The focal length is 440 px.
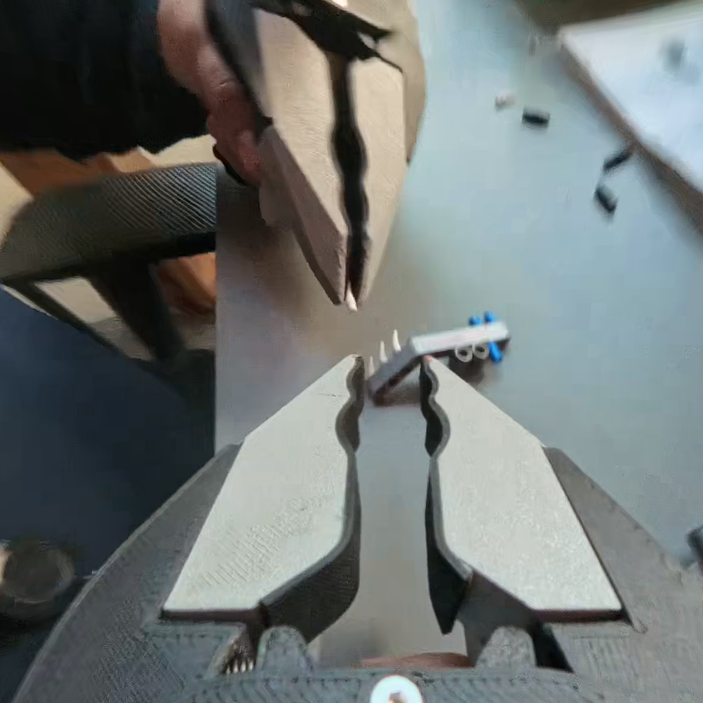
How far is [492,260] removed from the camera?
21.7 cm

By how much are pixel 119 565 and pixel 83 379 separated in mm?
209

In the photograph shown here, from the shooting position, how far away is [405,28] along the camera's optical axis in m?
0.207

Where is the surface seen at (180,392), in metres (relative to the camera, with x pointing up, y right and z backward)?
(-0.034, -0.120, -0.327)

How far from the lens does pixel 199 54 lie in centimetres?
21.2

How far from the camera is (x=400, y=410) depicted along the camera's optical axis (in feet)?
0.597

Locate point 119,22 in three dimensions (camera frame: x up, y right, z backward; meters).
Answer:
(0.154, -0.109, -0.246)

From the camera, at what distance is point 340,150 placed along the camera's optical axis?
0.640ft

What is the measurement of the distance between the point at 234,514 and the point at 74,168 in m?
1.021

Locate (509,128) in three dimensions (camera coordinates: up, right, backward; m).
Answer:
(0.128, 0.096, -0.271)

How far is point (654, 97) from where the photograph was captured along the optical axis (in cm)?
24.9

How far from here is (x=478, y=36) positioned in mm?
335

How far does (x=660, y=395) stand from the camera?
15.9 cm

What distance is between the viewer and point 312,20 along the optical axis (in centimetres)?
18.9
